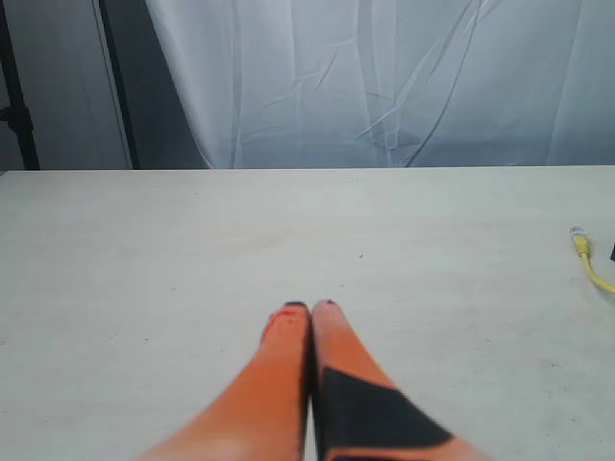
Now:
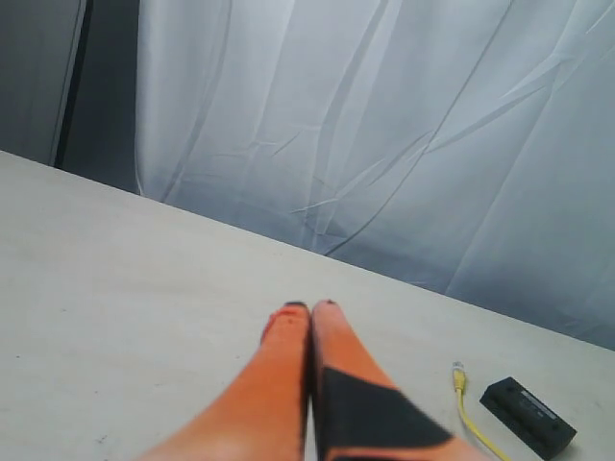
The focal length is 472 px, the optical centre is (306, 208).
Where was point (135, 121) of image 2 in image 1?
[181, 101]
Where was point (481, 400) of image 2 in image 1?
[612, 258]
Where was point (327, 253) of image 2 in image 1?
[406, 164]
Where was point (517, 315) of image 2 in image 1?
out of view
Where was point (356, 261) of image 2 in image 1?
[439, 163]
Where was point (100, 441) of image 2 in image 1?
hidden
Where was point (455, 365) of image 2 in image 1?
[572, 231]
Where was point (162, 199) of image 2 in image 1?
[231, 165]
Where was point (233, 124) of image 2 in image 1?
[270, 69]
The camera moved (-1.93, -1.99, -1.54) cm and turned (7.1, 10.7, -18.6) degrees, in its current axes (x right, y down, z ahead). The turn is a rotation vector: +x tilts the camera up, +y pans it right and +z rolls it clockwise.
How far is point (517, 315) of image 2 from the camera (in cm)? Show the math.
In image 1: out of view, so can't triangulate
Estimated depth ≈ 87.6 cm
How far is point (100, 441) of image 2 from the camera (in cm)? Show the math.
In image 1: hidden, so can't triangulate
Estimated depth ≈ 32.8 cm
